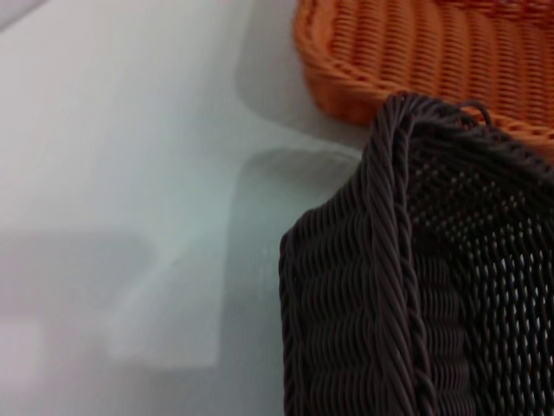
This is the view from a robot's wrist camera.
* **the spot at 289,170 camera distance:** 34.8 cm
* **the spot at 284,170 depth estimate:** 34.8 cm
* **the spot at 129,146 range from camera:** 33.8 cm
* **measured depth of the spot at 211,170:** 34.0 cm
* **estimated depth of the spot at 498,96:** 39.6 cm
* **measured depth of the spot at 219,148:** 34.7 cm
